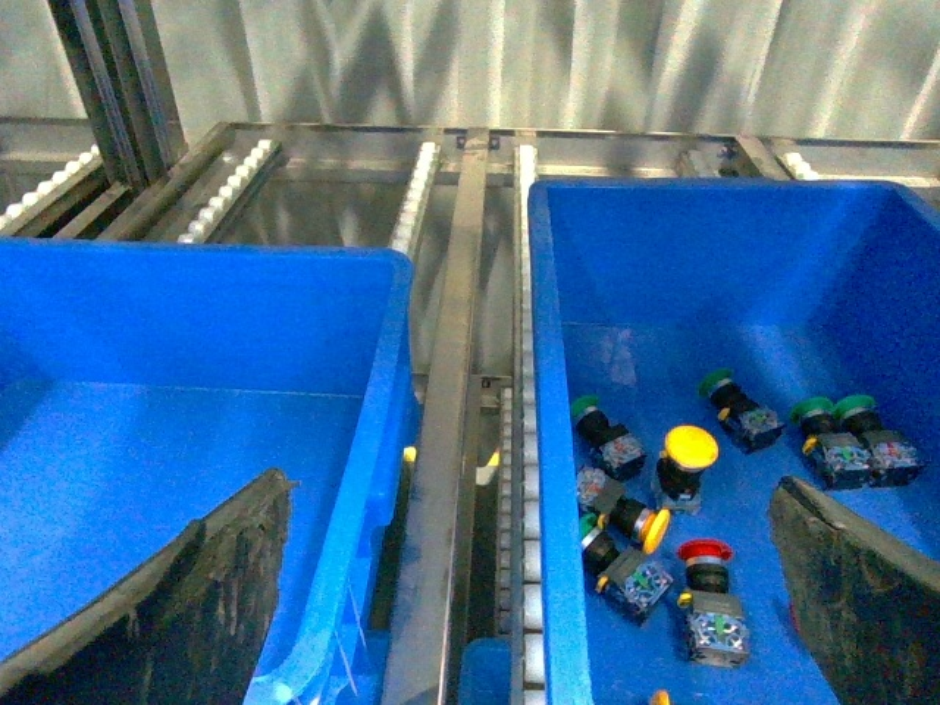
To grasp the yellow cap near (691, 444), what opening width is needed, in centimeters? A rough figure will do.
approx. 4 centimeters

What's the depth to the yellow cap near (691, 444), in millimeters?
approx. 477 millimeters

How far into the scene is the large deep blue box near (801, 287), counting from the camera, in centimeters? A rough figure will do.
approx. 63 centimeters

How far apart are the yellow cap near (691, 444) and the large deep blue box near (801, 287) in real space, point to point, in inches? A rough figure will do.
approx. 11 inches

